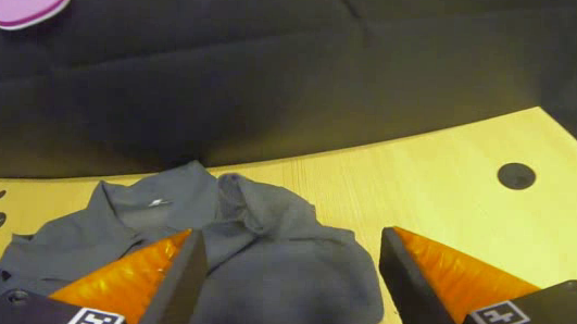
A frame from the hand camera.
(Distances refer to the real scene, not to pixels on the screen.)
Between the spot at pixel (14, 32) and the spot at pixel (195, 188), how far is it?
I get 32.2 centimetres.

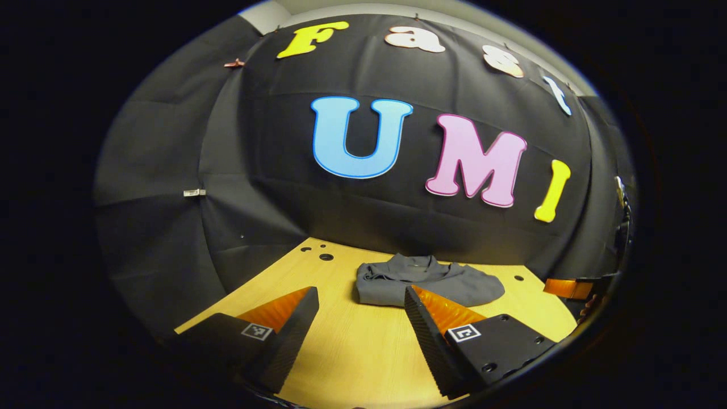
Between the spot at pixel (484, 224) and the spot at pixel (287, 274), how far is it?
I get 73.0 centimetres.

